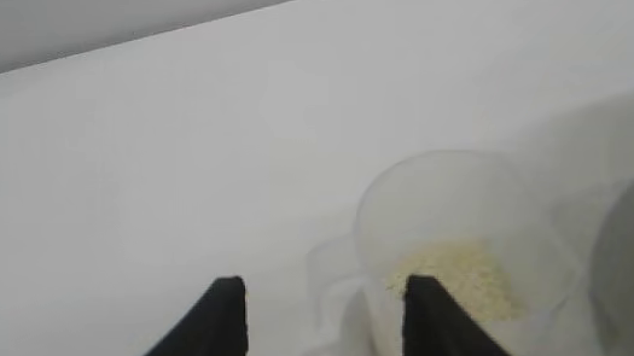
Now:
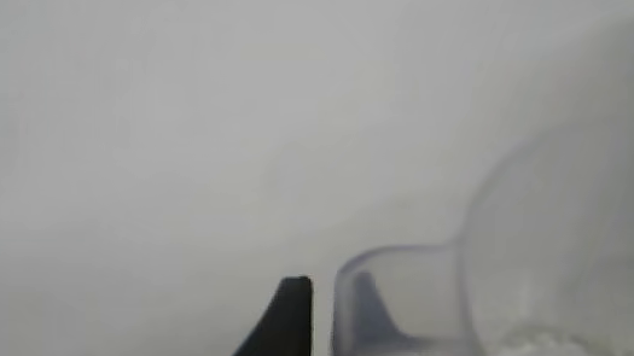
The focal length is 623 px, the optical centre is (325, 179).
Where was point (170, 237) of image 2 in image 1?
[215, 266]
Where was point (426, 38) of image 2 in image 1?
[410, 118]
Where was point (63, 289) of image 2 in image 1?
[145, 299]
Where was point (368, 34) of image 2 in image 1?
[367, 114]
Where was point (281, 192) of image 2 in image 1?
[292, 237]
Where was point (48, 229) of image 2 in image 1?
[135, 259]
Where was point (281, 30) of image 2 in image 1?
[302, 111]
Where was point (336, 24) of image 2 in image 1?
[343, 106]
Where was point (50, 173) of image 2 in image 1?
[135, 218]
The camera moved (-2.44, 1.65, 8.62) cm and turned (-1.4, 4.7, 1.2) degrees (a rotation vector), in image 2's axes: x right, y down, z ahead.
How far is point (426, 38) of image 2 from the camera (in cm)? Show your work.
Same point in image 1: (410, 118)
Lens distortion: small
Corrected for the turn = (410, 118) rotated by (1.4, -4.7, -1.2) degrees = (357, 102)
Shift in x = 357 - 426 = -69 px
Pixels from centre = 357 - 325 = 32 px
Depth = (focal length · move right - pixels from centre · move ahead) / shift = (623 · (-2.44) - 32 · 8.62) / (-69) = (-1520.12 - 275.84) / (-69) = -1795.96 / (-69) = 26.0 cm
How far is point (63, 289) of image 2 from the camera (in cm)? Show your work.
Same point in image 1: (145, 299)
Lens distortion: small
Corrected for the turn = (145, 299) rotated by (1.4, -4.7, -1.2) degrees = (92, 291)
Shift in x = 92 - 63 = 29 px
Pixels from centre = 92 - 325 = -233 px
Depth = (focal length · move right - pixels from centre · move ahead) / shift = (623 · (-2.44) - (-233) · 8.62) / 29 = (-1520.12 - (-2008.46)) / 29 = 488.34 / 29 = 16.8 cm
